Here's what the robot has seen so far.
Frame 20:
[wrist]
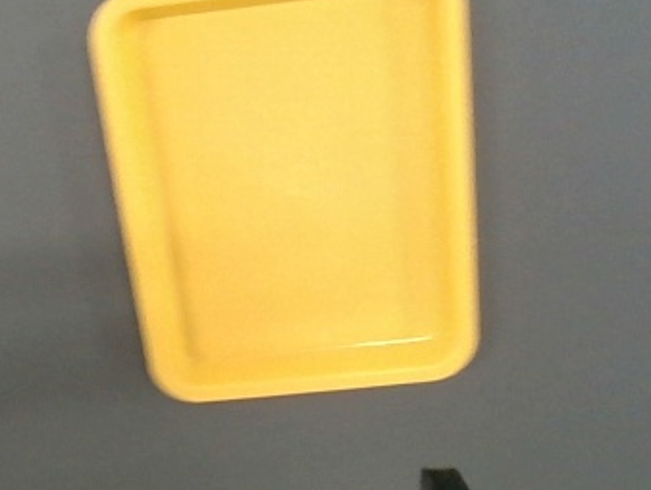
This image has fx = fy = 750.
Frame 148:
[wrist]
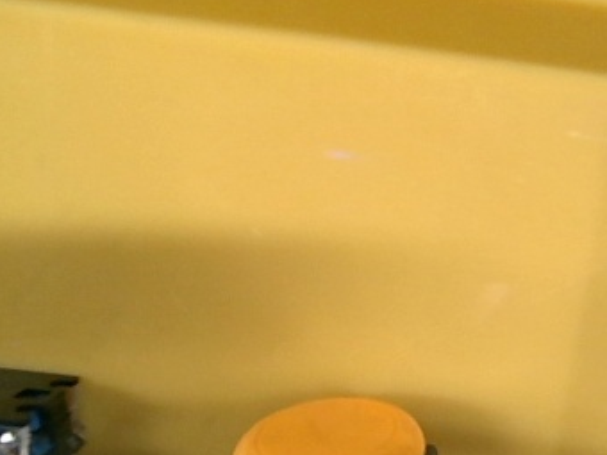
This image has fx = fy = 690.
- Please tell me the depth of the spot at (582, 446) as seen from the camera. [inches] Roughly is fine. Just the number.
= 7
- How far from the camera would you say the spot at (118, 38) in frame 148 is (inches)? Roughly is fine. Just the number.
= 6
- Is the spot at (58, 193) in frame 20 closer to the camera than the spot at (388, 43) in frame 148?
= no
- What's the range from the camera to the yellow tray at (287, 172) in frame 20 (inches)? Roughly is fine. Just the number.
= 23
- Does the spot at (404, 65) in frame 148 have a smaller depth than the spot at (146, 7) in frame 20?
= yes
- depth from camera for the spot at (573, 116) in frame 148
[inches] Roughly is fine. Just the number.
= 6
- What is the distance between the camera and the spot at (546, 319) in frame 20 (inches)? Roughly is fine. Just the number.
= 25
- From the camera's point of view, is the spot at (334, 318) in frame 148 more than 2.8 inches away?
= yes
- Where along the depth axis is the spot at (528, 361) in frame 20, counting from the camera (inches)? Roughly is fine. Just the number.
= 26
